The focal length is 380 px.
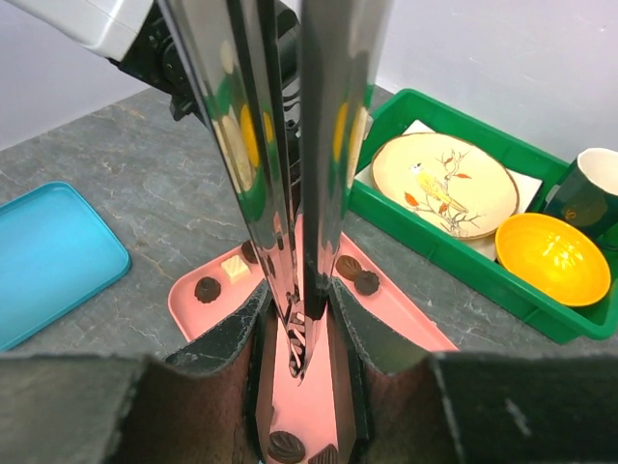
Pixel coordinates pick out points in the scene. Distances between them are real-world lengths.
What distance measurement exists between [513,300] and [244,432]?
0.420 m

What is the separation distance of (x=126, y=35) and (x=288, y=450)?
0.339 m

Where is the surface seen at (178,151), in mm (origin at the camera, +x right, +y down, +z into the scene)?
(-194, -122, 565)

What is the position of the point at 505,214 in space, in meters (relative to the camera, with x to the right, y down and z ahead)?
(0.256, -0.024, 0.484)

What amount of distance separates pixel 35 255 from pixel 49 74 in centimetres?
33.2

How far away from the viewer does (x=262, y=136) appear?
70 mm

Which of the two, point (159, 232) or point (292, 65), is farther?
point (159, 232)

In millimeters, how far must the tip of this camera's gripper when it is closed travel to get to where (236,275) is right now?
292

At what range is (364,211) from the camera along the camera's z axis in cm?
48.8

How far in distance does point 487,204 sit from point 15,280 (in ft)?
1.901

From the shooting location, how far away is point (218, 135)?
6.4 cm

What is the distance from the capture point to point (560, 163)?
51.2cm

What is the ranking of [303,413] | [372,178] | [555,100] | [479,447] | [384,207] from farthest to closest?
[555,100]
[372,178]
[384,207]
[303,413]
[479,447]

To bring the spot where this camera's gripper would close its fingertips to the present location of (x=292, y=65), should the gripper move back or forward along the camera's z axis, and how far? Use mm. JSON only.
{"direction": "forward", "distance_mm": 162}

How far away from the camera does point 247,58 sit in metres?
0.057

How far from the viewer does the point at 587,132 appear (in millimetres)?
543

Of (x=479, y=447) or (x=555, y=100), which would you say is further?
(x=555, y=100)

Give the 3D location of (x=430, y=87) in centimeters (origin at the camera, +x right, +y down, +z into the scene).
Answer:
(21.9, -25.9, 67.0)

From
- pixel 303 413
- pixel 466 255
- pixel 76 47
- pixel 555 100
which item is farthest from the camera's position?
pixel 76 47

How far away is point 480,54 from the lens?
0.581 metres

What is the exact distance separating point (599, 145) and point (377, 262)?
0.384m

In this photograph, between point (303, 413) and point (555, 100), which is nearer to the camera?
point (303, 413)

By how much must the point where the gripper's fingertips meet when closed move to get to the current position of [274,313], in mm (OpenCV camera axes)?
(-9, 7, -19)

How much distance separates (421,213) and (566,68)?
293mm

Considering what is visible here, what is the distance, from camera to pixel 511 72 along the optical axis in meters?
0.567

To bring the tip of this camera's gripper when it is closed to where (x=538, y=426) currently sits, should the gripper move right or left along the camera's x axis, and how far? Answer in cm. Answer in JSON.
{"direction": "right", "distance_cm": 2.0}

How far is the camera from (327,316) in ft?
0.450
